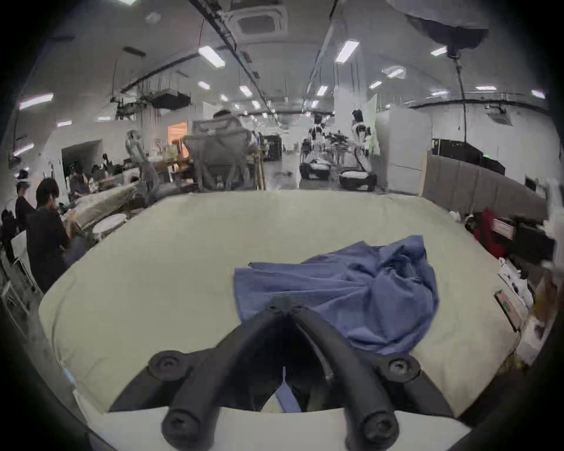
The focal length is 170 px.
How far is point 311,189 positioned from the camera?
3.016 meters

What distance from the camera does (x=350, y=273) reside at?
346 mm

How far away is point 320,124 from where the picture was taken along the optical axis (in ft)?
10.837

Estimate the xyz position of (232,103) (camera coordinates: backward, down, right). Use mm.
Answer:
(-6036, -5545, -2251)

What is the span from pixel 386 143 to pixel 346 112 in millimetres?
3083

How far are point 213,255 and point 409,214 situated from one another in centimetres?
88.6

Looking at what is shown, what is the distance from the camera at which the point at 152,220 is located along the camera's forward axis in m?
0.693

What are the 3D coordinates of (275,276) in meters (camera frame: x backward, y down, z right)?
(-0.355, 0.110, -0.014)

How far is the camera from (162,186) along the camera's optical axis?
1429 mm

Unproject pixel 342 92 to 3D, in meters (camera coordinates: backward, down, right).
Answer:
(-4.344, -4.605, 2.063)

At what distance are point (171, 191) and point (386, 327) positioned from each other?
176.5cm

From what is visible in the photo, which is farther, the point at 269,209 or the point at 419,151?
the point at 419,151

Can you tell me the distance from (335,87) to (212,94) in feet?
17.119

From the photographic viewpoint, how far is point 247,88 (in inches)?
215.45

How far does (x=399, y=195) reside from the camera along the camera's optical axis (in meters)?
1.008

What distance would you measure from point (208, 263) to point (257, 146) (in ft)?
4.335

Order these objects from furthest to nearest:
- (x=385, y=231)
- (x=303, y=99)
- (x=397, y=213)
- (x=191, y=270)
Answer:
1. (x=303, y=99)
2. (x=397, y=213)
3. (x=385, y=231)
4. (x=191, y=270)

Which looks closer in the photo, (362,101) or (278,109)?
(362,101)

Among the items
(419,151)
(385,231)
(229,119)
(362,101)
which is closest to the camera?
(385,231)

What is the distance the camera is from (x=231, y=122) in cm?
96.1

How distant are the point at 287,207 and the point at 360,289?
545mm

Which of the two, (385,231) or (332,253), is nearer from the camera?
(332,253)

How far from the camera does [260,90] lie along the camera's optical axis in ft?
19.229
